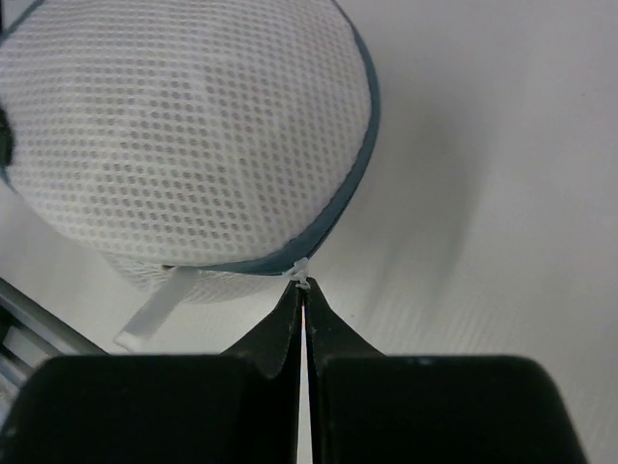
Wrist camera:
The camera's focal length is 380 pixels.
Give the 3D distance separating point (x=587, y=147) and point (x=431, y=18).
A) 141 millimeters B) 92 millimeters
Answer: A
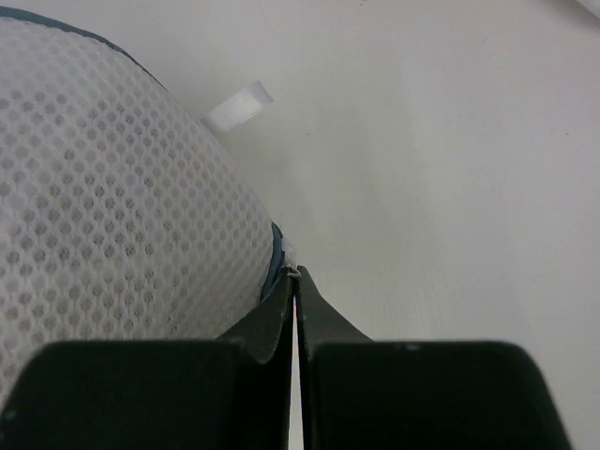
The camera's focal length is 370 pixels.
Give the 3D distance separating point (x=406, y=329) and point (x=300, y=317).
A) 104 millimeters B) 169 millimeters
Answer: B
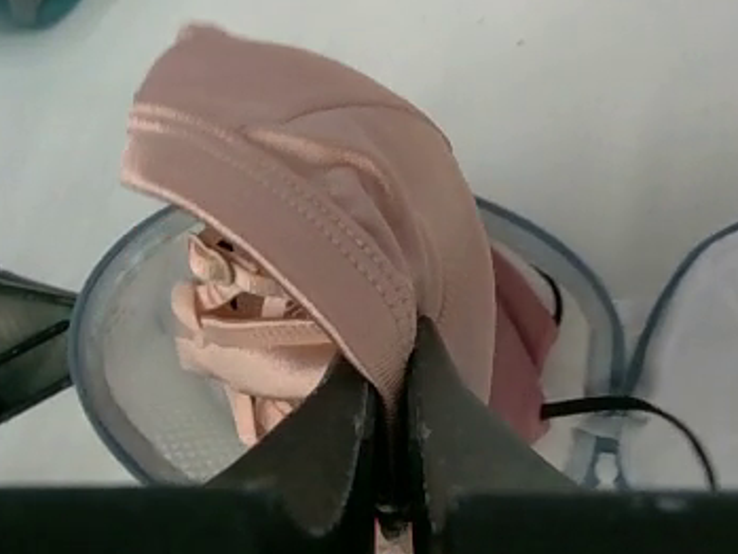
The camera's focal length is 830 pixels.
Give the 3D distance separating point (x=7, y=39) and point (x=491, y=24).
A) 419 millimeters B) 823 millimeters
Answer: A
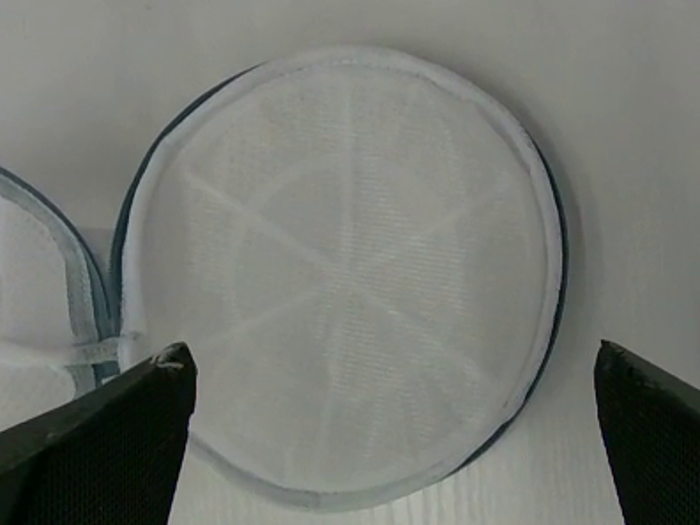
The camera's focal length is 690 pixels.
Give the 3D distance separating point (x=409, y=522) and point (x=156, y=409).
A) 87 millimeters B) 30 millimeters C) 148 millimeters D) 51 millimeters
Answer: C
